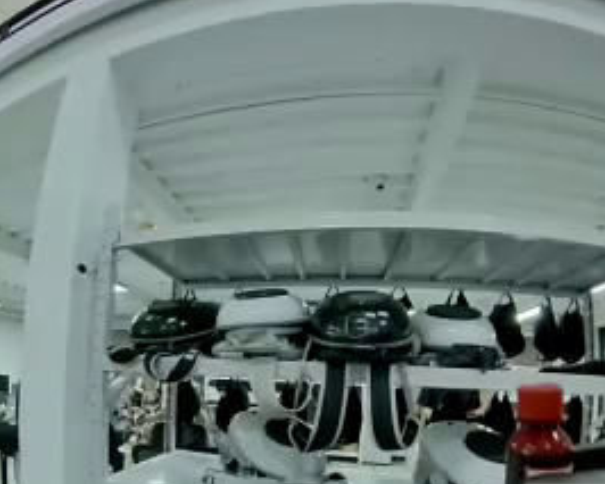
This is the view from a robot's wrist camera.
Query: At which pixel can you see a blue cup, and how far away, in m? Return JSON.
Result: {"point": null, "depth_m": null}
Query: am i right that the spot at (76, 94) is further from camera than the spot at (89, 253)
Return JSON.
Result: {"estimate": true}
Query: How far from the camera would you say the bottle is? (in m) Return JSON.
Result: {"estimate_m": 0.17}
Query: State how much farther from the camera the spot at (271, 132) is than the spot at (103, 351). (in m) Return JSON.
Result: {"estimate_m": 1.33}
